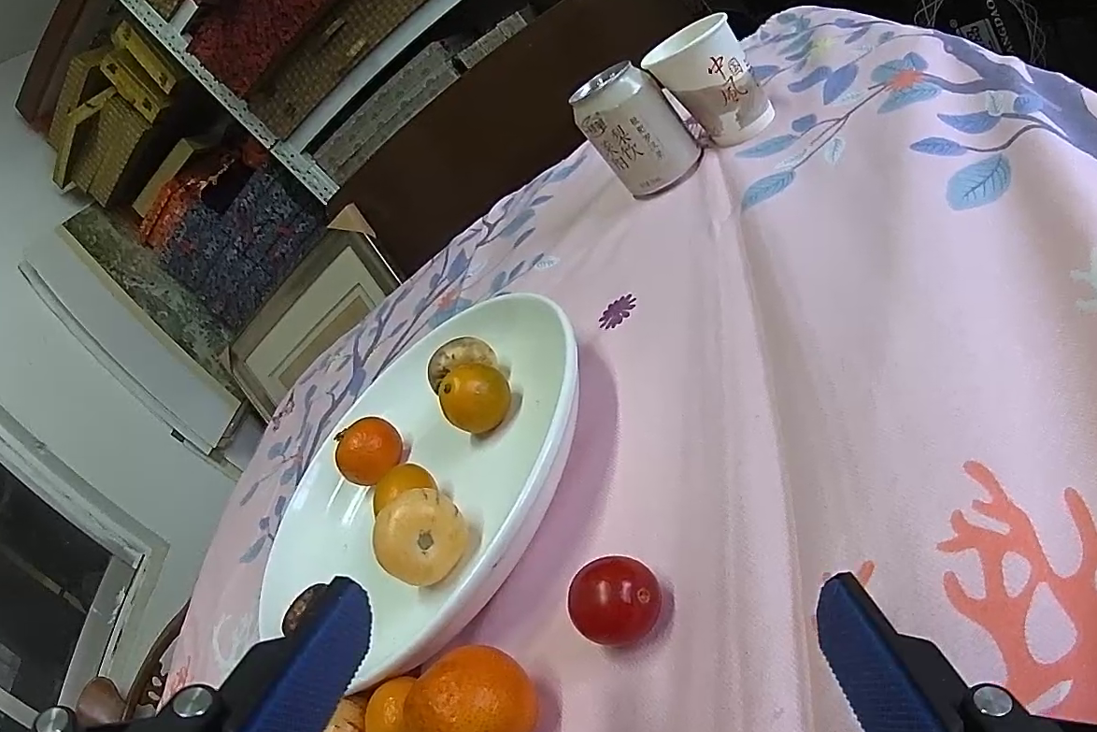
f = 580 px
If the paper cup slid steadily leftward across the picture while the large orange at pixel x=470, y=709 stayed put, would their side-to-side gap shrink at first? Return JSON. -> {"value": "yes"}
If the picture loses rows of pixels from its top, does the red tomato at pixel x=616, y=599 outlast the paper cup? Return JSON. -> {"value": "yes"}
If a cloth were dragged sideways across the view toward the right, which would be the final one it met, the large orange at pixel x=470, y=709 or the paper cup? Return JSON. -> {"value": "the paper cup"}
